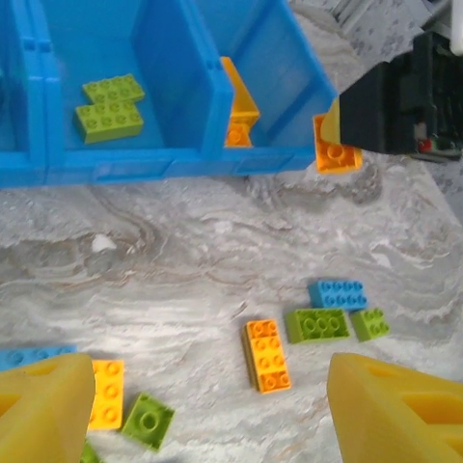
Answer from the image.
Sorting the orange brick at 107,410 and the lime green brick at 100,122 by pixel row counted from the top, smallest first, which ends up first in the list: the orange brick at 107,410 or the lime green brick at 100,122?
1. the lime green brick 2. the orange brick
1.
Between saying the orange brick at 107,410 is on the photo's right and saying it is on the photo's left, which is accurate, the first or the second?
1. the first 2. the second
2.
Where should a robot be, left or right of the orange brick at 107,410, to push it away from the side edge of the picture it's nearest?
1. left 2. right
1.
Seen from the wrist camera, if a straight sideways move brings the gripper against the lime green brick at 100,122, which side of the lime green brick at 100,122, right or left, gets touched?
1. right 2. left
1.
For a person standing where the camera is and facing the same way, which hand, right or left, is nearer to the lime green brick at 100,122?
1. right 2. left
2.
